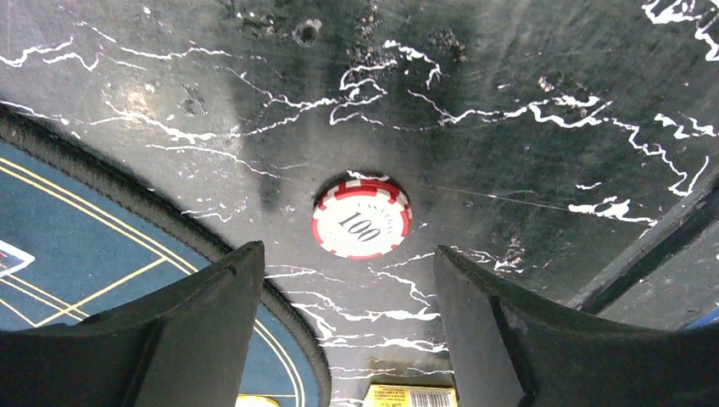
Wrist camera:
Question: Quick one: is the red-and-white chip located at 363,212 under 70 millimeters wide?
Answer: Yes.

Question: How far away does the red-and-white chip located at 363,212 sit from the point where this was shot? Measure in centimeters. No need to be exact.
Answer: 14 centimeters.

